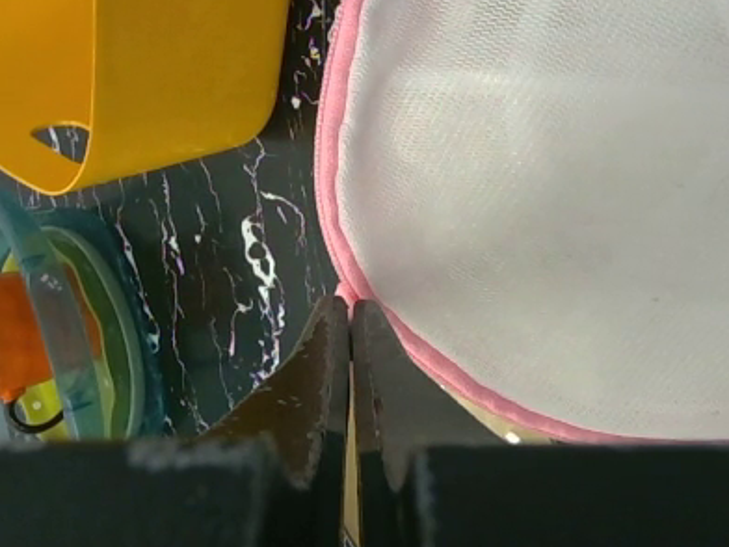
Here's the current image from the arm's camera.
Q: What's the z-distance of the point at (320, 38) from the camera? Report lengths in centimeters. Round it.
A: roughly 36 cm
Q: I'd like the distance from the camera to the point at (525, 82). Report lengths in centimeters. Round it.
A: roughly 14 cm
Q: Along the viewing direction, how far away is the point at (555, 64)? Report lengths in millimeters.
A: roughly 137 mm
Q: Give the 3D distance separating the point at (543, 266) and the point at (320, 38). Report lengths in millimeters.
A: roughly 246 mm
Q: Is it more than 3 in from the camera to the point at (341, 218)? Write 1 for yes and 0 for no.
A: 1
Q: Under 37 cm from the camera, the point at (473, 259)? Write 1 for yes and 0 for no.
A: 1
